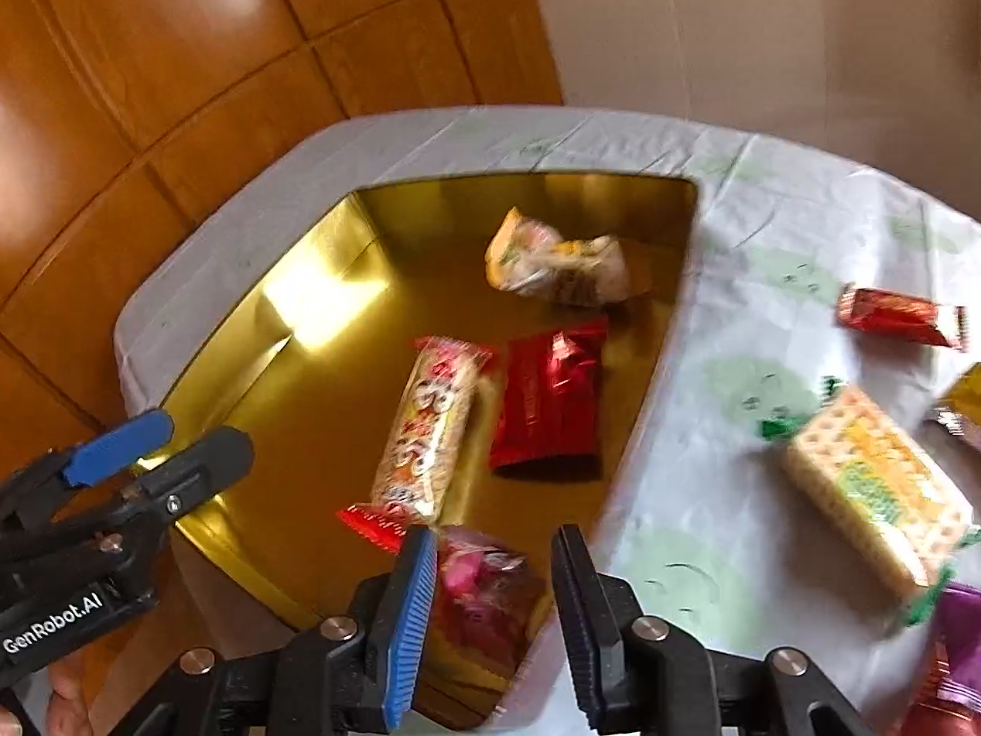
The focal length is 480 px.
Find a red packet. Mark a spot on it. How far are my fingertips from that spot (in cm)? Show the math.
Where the fingertips would meet: pixel (494, 542), depth ≈ 12.9 cm
Red packet: pixel (553, 397), depth ≈ 21.0 cm
Ahead = object depth − fingertip depth = 21.0 − 12.9 = 8.1 cm
Right of the fingertips ≈ 2.7 cm
Down from the fingertips ≈ -4.2 cm
Distance = √(ahead² + right² + down²) = √(8.1² + 2.7² + (-4.2)²) = 9.5 cm
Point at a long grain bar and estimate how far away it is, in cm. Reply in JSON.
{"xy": [429, 428], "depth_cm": 21.2}
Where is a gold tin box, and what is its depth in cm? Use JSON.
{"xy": [247, 366], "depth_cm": 31.3}
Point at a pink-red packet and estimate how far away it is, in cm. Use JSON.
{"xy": [483, 594], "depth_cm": 15.6}
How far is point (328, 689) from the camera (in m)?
0.062
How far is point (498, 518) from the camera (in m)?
0.204
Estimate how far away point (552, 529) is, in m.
0.194
